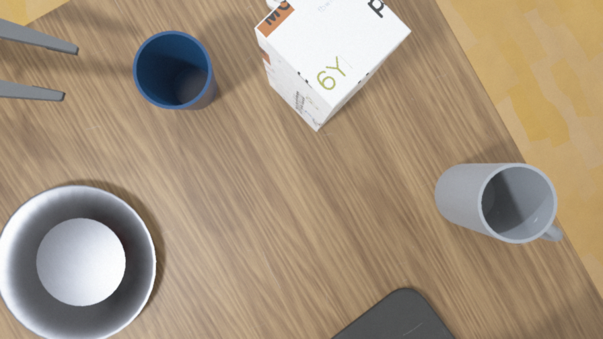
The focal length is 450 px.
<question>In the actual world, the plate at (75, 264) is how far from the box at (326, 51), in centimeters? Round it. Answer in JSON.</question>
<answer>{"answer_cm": 37}</answer>
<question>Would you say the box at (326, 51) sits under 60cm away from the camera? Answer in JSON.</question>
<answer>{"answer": true}</answer>
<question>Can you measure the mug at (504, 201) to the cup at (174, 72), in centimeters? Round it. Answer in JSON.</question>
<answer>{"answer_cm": 37}</answer>
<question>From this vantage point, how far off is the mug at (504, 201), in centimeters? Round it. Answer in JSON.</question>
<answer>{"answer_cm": 47}</answer>
